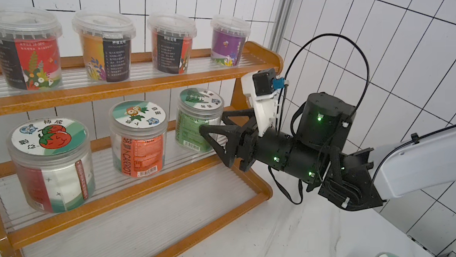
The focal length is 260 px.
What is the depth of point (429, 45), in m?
0.593
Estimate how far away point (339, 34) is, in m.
0.731
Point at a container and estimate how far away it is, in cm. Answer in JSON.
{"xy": [23, 30], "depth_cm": 24.5}
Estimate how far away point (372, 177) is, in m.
0.349
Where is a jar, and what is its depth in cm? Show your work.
Position in the image: (139, 122)
Endpoints: (111, 139), (165, 139)
Size in pixels = 165 - 111 = 54 px
Actual size ≈ 7.4 cm
Depth = focal length × actual size / size in pixels = 260 × 7.4 / 54 = 35.6 cm
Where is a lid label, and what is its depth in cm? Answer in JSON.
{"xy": [44, 137], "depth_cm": 30.3}
